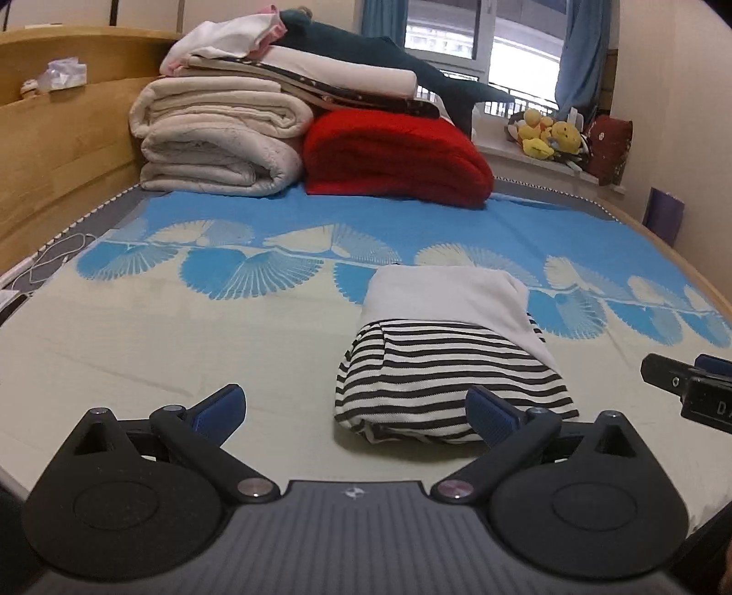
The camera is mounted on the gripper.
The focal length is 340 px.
Q: distance from pixel column 613, row 165 to pixel column 483, row 79, in inches? Use a full sentence.
A: Measured point to point, pixel column 613, row 165 and pixel column 483, row 79 are 44.5 inches apart.
Q: distance from pixel column 270, row 62 to pixel column 471, row 586, in inches? Use a full sentence.
A: Measured point to point, pixel column 270, row 62 and pixel column 471, row 586 are 47.4 inches apart.
Q: distance from pixel column 492, row 259 to pixel column 517, row 216, in inches? Use a full sentence.
A: Measured point to point, pixel column 492, row 259 and pixel column 517, row 216 are 15.8 inches apart.
